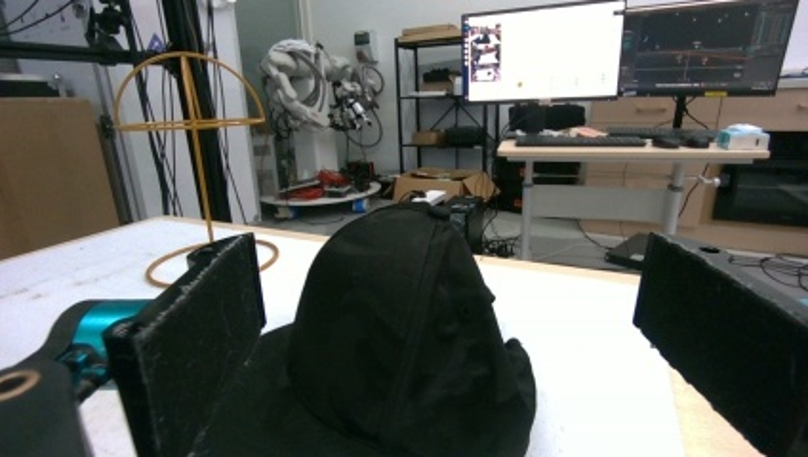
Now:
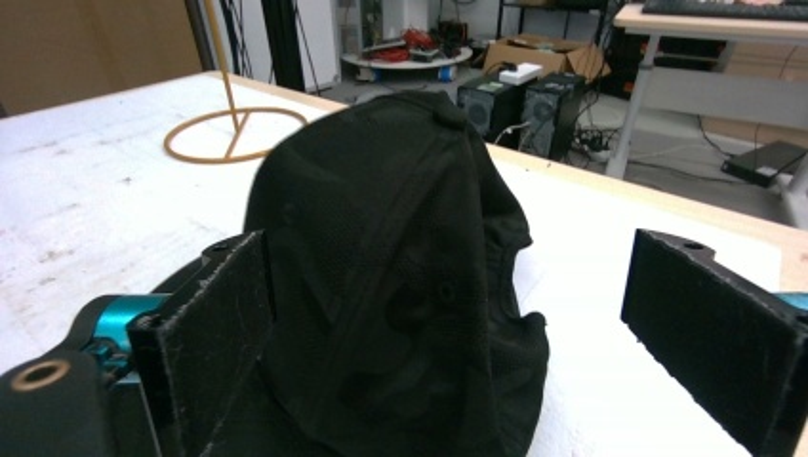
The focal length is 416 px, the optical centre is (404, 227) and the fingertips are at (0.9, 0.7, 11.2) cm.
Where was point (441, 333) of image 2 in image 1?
[467, 338]
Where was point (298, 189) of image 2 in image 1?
[358, 262]
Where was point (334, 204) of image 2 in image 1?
[387, 267]
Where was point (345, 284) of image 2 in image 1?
[407, 313]
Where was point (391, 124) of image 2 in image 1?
[404, 220]
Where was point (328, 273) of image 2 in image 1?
[394, 308]
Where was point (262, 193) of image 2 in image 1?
[325, 272]
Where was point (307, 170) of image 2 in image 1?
[360, 251]
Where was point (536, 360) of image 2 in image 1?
[523, 359]
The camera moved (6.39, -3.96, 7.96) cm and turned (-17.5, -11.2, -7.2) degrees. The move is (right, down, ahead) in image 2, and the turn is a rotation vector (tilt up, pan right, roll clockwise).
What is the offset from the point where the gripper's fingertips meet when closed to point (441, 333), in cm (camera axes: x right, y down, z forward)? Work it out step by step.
Match in image 1: (467, 338)
Lens distortion: small
With the camera's turn undone = (467, 338) rotated by (17.5, 11.2, 7.2) degrees = (543, 223)
Disparity in y = 223 - 333 = -110 px
Pixels from centre = 223 - 227 = -4 px
Depth = (focal length · move down - pixels from centre · move ahead) / disparity = (416 · (-3.96) - (-4) · 7.96) / (-110) = (-1647.36 - (-31.84)) / (-110) = -1615.52 / (-110) = 14.7 cm
Right of the camera = (x - centre x) · depth / focal length = (441 - 404) · 14.7 / 416 = 1.3 cm
Down from the camera = (y - centre y) · depth / focal length = (333 - 227) · 14.7 / 416 = 3.7 cm
Offset = (right, down, depth) - fingertips = (1.3, 3.7, 14.7) - (0.9, 0.7, 11.2) = (0.4, 3.0, 3.5) cm
Would closing now pinch that exact spot? no
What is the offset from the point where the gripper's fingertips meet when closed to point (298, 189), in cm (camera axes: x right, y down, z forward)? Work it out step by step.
Match in image 1: (358, 262)
Lens distortion: small
With the camera's turn undone = (358, 262) rotated by (17.5, 11.2, 7.2) degrees = (444, 132)
Disparity in x = 444 - 298 = 146 px
Pixels from centre = 444 - 404 = 40 px
Depth = (focal length · move right - pixels from centre · move ahead) / disparity = (416 · 6.39 - 40 · 7.96) / 146 = (2658.24 - 318.4) / 146 = 2339.84 / 146 = 16.0 cm
Right of the camera = (x - centre x) · depth / focal length = (298 - 404) · 16.0 / 416 = -4.1 cm
Down from the camera = (y - centre y) · depth / focal length = (189 - 227) · 16.0 / 416 = -1.5 cm
Offset = (right, down, depth) - fingertips = (-4.1, -1.5, 16.0) - (0.9, 0.7, 11.2) = (-5.0, -2.2, 4.8) cm
Would closing now pinch that exact spot? no
